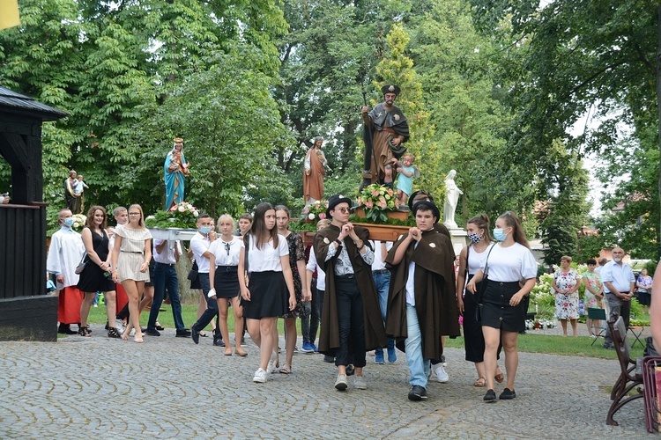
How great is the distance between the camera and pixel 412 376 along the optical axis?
851 centimetres

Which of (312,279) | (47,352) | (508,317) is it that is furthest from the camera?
(312,279)

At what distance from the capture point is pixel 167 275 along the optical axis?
13609mm

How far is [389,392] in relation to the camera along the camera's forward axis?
351 inches

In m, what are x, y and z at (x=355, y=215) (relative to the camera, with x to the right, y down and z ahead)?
(0.36, -0.07, 11.80)

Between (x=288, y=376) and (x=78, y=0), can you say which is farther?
(x=78, y=0)

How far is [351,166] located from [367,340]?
1328 inches

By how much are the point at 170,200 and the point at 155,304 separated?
7503 millimetres

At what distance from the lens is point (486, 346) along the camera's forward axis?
8617 mm

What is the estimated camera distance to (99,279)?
12875 mm

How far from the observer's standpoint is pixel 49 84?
30.1m

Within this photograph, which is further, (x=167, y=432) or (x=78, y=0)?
(x=78, y=0)

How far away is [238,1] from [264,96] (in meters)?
5.26

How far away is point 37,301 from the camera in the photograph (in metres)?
12.0

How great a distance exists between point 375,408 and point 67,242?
7.38 meters

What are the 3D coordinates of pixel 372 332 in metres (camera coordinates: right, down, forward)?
(0.45, 1.21, 8.93)

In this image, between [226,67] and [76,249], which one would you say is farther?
[226,67]

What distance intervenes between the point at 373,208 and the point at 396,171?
3428mm

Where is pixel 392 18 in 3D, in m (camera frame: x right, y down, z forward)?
(3.45, -11.23, 46.03)

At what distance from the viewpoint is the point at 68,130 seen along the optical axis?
30.6 metres

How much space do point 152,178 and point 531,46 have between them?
15.8m

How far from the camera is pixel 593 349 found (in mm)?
15094

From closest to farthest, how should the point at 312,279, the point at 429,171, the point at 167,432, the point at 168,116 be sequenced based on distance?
the point at 167,432 < the point at 312,279 < the point at 168,116 < the point at 429,171
